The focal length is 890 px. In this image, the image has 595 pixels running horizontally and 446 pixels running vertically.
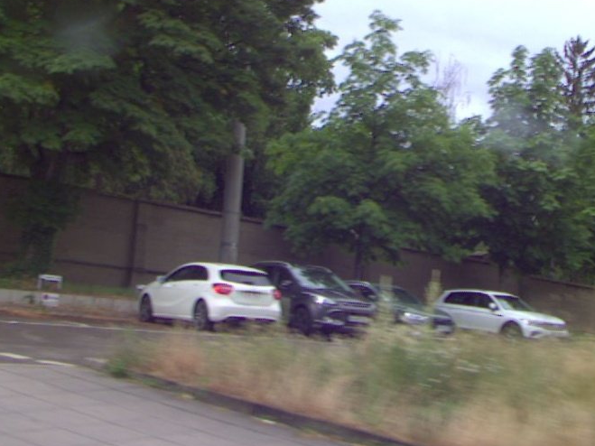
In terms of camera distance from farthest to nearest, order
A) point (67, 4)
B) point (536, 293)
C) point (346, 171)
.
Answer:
1. point (536, 293)
2. point (346, 171)
3. point (67, 4)

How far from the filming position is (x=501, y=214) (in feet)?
97.1

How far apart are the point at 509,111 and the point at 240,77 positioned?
12.9m

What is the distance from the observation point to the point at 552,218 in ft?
101

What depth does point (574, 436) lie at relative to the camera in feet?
22.7

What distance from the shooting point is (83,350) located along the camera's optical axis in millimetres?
11824

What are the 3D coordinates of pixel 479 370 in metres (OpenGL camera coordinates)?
(1.94, -1.50, -9.29)

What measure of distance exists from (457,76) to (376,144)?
20983mm

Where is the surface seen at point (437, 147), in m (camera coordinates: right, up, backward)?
(4.00, 2.07, -25.24)

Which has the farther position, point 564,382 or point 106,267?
point 106,267

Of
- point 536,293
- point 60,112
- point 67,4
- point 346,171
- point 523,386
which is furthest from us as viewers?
point 536,293

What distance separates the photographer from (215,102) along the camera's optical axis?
23.0 m

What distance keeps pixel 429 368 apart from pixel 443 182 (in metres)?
16.4

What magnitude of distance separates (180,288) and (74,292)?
11.6ft

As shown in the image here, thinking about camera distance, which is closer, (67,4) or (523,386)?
(523,386)

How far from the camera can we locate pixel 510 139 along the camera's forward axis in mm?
27968

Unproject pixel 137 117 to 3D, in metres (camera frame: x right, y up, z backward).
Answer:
(-3.43, 2.19, -19.53)

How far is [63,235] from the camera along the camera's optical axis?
25.4 m

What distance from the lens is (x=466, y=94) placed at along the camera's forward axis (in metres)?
42.1

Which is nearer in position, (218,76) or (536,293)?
(218,76)

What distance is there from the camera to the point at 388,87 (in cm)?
2727

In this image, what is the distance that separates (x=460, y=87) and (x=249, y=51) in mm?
19053

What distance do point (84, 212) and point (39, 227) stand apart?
1.11 meters
